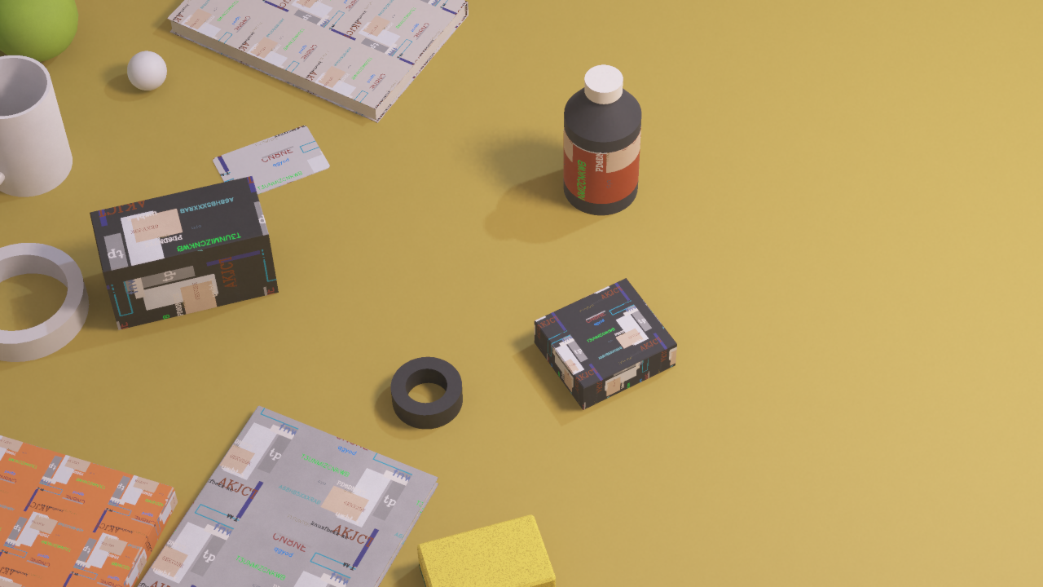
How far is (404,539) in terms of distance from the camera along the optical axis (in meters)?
1.512

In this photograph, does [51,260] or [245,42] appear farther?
[245,42]

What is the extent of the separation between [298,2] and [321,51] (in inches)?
2.56

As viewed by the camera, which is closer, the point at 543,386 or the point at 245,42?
the point at 543,386

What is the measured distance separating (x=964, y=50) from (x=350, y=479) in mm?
682

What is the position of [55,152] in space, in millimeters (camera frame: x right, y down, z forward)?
(-384, -116, 1700)

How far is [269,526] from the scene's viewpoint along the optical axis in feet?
4.954

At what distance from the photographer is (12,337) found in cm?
160.0

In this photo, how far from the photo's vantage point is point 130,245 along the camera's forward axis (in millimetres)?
1589

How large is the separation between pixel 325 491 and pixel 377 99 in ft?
1.272

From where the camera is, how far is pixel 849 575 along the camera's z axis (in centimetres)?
149.0

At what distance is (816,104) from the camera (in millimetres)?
1773

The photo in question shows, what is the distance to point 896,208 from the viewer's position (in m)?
1.701

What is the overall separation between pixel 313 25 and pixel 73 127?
226mm

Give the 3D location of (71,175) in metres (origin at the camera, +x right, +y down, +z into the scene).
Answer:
(-0.378, -0.099, 1.733)

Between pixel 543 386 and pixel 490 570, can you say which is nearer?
pixel 490 570

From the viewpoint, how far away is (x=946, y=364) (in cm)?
160.4
